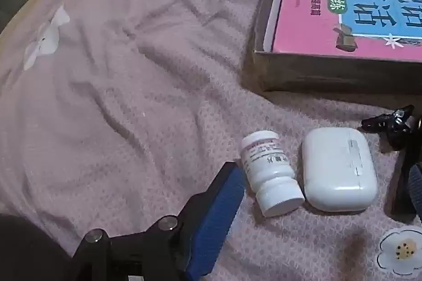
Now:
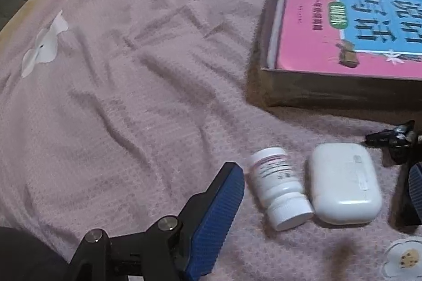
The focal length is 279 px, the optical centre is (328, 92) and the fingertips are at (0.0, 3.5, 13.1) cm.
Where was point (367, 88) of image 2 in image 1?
[365, 72]
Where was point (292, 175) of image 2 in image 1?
[283, 159]
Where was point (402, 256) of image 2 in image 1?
[398, 246]
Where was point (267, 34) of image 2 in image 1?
[264, 19]
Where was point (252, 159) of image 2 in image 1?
[243, 142]
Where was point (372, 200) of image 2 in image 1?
[368, 186]
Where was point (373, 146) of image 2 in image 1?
[370, 131]
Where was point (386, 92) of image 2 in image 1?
[385, 76]
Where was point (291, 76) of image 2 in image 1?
[286, 59]
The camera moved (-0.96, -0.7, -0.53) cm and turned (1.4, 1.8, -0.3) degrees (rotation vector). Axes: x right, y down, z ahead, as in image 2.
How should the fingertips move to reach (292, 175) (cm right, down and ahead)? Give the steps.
In image 1: (283, 159)
Lens distortion: small
Corrected for the turn = (283, 159) rotated by (-1.4, -1.8, 0.3) degrees = (273, 166)
Parallax in x = 273 - 292 = -19 px
Pixels from centre = 273 - 328 = -55 px
Depth = (focal length * move right - pixels from centre * move ahead) / parallax = (279 * (-0.96) - (-55) * (-0.53)) / (-19) = (-267.84 - 29.15) / (-19) = -296.99 / (-19) = 15.6 cm
Right of the camera ~ -2.1 cm
Down from the camera ~ 4.8 cm
From the fingertips = (right, down, depth) - fingertips = (-2.1, 4.8, 15.6) - (0.0, 3.5, 13.1) = (-2.1, 1.3, 2.5) cm
Is that point where the fingertips would close? no
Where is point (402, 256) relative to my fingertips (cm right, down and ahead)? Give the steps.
In image 1: (398, 246)
Lens distortion: too large to triangulate
Estimated depth ~ 14.6 cm
Right of the camera ~ 4.5 cm
Down from the camera ~ 10.1 cm
From the fingertips = (right, down, depth) - fingertips = (4.5, 10.1, 14.6) - (0.0, 3.5, 13.1) = (4.5, 6.6, 1.5) cm
Is that point where the fingertips would close? no
